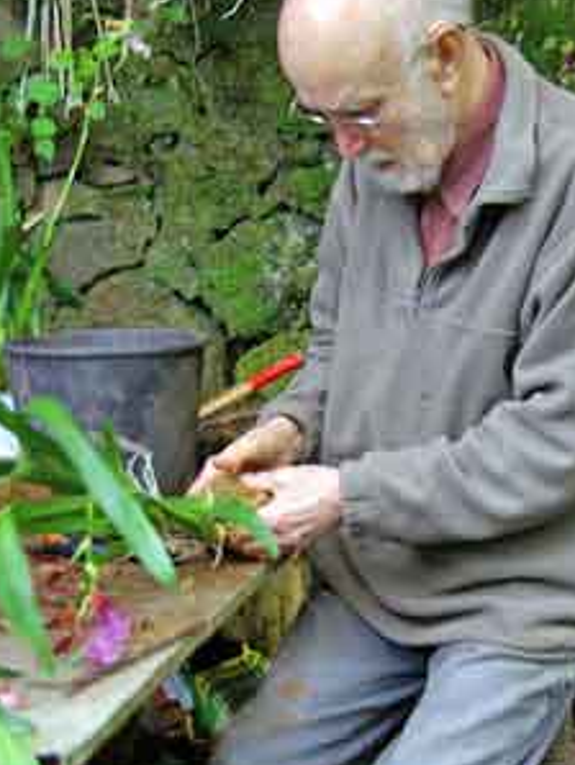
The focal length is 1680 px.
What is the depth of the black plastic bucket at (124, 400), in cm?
245.3
